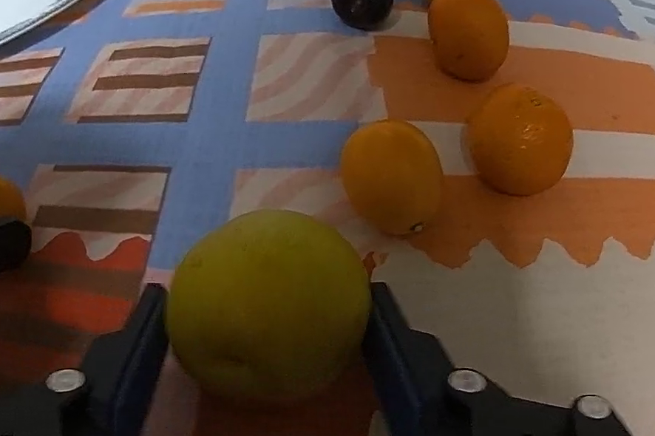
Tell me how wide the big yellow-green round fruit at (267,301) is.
0.046 m.
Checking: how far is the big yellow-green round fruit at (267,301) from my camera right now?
0.091 m.
